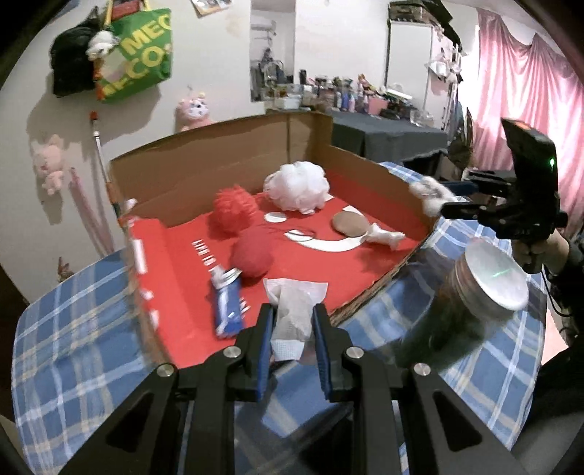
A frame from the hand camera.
Prompt: If the arm drove the camera straight at either of the red ball or the white tissue packet at x=292, y=311 at the same speed, which would leave less time to stop before impact? Return JSON.
Response: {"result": "the white tissue packet"}

Prompt: Is `depth(the red ball) - depth(the white tissue packet at x=292, y=311)` positive or negative? Return JSON.
Response: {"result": "positive"}

